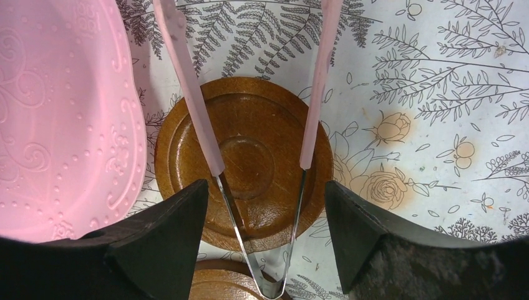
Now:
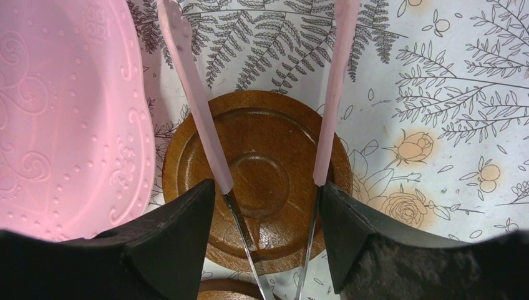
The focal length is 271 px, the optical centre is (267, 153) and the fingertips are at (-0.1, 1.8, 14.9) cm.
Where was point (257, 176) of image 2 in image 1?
[244, 159]
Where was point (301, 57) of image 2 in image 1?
[282, 45]
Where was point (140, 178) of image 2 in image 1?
[133, 163]
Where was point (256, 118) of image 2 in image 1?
[240, 103]
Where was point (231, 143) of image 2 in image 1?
[217, 128]
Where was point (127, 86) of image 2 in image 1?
[118, 77]
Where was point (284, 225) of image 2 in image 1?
[270, 205]
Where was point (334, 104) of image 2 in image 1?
[319, 91]
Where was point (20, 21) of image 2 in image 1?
[15, 18]
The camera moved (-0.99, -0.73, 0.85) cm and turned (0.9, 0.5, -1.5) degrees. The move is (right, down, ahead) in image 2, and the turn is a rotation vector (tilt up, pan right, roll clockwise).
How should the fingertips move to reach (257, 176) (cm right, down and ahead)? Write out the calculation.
Match in image 1: (244, 159)
Lens distortion: small
With the camera's turn undone = (244, 159) rotated by (-0.9, -0.5, 1.5) degrees = (241, 163)
Shift in x = 241 − 257 = -16 px
Pixels from centre = 241 − 267 = -26 px
Depth = (focal length × move right − pixels from centre × move ahead) / shift = (271 × (-0.99) − (-26) × 0.85) / (-16) = (-268.29 − (-22.1)) / (-16) = -246.19 / (-16) = 15.4 cm
Right of the camera = (x − centre x) × depth / focal length = (257 − 267) × 15.4 / 271 = -0.6 cm
Down from the camera = (y − centre y) × depth / focal length = (176 − 153) × 15.4 / 271 = 1.3 cm
From the fingertips = (right, down, depth) − fingertips = (-0.6, 1.3, 15.4) − (-0.1, 1.8, 14.9) = (-0.5, -0.5, 0.5) cm
Would closing now pinch that exact spot? maybe
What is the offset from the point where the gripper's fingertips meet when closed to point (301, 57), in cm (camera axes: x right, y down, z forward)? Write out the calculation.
Match in image 1: (282, 45)
Lens distortion: small
With the camera's turn undone = (282, 45) rotated by (-0.9, -0.5, 1.5) degrees = (282, 50)
Shift in x = 282 − 301 = -19 px
Pixels from centre = 282 − 267 = 15 px
Depth = (focal length × move right − pixels from centre × move ahead) / shift = (271 × (-0.99) − 15 × 0.85) / (-19) = (-268.29 − 12.75) / (-19) = -281.04 / (-19) = 14.8 cm
Right of the camera = (x − centre x) × depth / focal length = (301 − 267) × 14.8 / 271 = 1.9 cm
Down from the camera = (y − centre y) × depth / focal length = (57 − 153) × 14.8 / 271 = -5.2 cm
From the fingertips = (right, down, depth) − fingertips = (1.9, -5.2, 14.8) − (-0.1, 1.8, 14.9) = (2.0, -7.0, -0.1) cm
Would closing now pinch that exact spot? no
